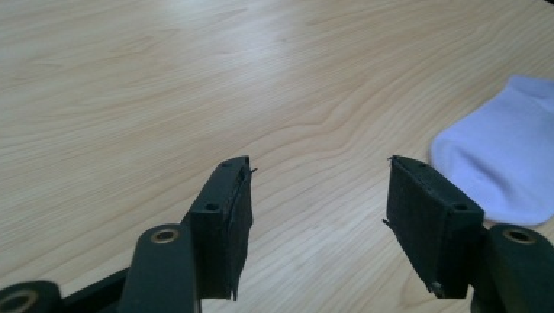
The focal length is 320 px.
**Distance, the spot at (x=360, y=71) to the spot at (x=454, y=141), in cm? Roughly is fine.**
roughly 9 cm

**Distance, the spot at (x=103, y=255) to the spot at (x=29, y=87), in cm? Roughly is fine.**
roughly 15 cm

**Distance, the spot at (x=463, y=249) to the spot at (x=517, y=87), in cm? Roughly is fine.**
roughly 25 cm

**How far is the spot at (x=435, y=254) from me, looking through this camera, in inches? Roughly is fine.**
roughly 3 in

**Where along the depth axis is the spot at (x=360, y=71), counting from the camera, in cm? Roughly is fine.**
roughly 26 cm

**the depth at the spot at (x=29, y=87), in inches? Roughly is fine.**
roughly 9 in

